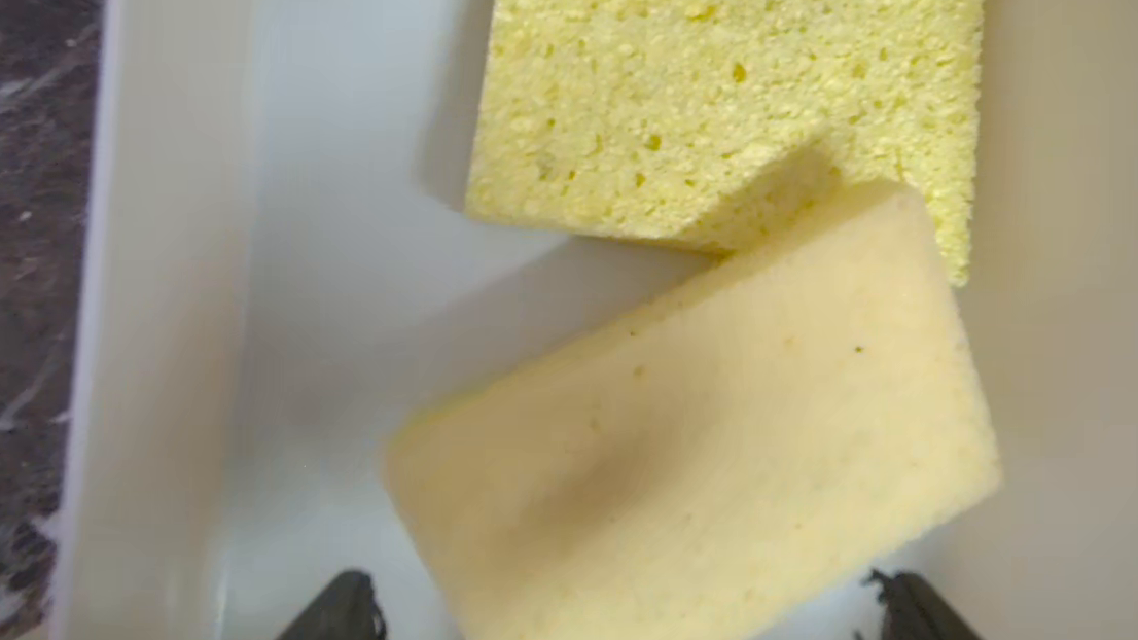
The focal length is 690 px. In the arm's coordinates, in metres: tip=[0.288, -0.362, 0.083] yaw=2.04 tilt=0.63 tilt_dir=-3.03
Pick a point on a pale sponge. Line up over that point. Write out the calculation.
Pale sponge: pixel (687, 448)
Going straight down, the gripper lands at: (584, 535)
Offset right in the picture ≈ 0.019 m
Offset up in the picture ≈ 0.014 m
Picture right, in the arm's axes = (cos(yaw), sin(yaw)) = (cos(2.04), sin(2.04)) = (-0.452, 0.892)
Picture up, in the arm's axes = (-sin(yaw), cos(yaw)) = (-0.892, -0.452)
Move = offset right * picture right + offset up * picture up = 0.019 * (-0.452, 0.892) + 0.014 * (-0.892, -0.452) = (-0.021, 0.011) m
Target = tip + move = (0.288, -0.362) + (-0.021, 0.011) = (0.267, -0.351) m
Distance to move = sqrt((-0.021)^2 + 0.011^2) = 0.024 m
Lined up to begin with (within 0.02 m)? 0.024 >= 0.02, so no
